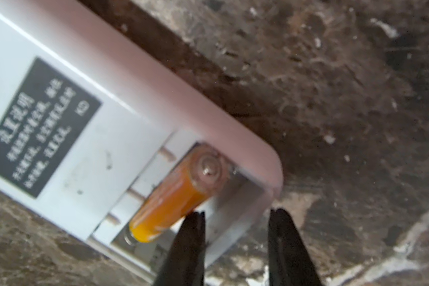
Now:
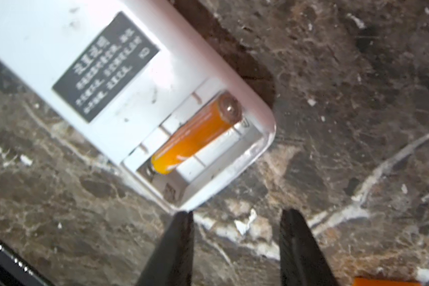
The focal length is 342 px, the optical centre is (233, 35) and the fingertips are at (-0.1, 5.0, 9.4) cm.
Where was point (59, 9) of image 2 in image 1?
out of view
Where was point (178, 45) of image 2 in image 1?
[129, 92]
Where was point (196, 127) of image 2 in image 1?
[168, 195]
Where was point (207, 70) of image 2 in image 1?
[174, 118]
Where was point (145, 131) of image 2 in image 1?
[109, 201]
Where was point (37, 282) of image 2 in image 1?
out of view
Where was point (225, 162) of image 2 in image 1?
[222, 224]
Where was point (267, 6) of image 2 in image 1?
[254, 21]
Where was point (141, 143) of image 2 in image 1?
[108, 213]
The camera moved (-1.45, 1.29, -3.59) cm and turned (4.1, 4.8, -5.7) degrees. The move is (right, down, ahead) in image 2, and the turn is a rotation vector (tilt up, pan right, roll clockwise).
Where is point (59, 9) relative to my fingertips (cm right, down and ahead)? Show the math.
In image 1: out of view, so can't triangulate
Depth by eye ≈ 10.8 cm
Right of the camera = (x - centre x) · depth / focal length = (59 - 233) · 10.8 / 342 = -5.5 cm
Down from the camera = (y - centre y) · depth / focal length = (9 - 35) · 10.8 / 342 = -0.8 cm
Offset = (right, down, depth) - fingertips = (-5.5, -0.8, 10.8) - (-0.1, 5.0, 9.4) = (-5.4, -5.8, 1.4) cm
Between the fingers? no
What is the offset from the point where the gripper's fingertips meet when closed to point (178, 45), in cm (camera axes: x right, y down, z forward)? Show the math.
In image 1: (129, 92)
Lens distortion: small
With the camera's turn undone = (129, 92) rotated by (-4.1, -4.8, 5.7) degrees = (88, 107)
Disparity in x = 88 - 178 = -90 px
Pixels from centre = 88 - 233 = -145 px
Depth = (focal length · move right - pixels from centre · move ahead) / disparity = (342 · (-1.45) - (-145) · (-3.59)) / (-90) = (-495.9 - 520.55) / (-90) = -1016.45 / (-90) = 11.3 cm
Right of the camera = (x - centre x) · depth / focal length = (178 - 233) · 11.3 / 342 = -1.8 cm
Down from the camera = (y - centre y) · depth / focal length = (45 - 35) · 11.3 / 342 = 0.3 cm
Offset = (right, down, depth) - fingertips = (-1.8, 0.3, 11.3) - (-0.1, 5.0, 9.4) = (-1.7, -4.7, 1.9) cm
Between the fingers? no
